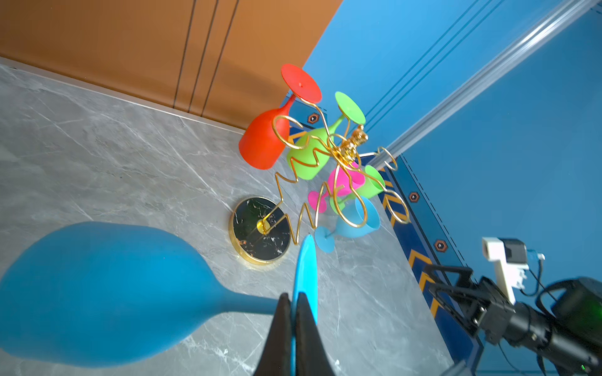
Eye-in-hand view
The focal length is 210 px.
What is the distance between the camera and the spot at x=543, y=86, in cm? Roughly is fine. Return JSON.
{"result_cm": 62}
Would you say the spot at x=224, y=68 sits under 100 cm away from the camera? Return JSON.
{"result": true}
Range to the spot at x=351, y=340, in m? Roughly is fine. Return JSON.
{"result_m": 0.50}
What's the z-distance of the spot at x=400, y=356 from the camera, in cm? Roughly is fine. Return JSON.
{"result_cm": 56}
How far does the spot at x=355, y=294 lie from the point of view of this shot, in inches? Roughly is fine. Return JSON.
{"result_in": 23}
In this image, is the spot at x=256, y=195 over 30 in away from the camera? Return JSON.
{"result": false}
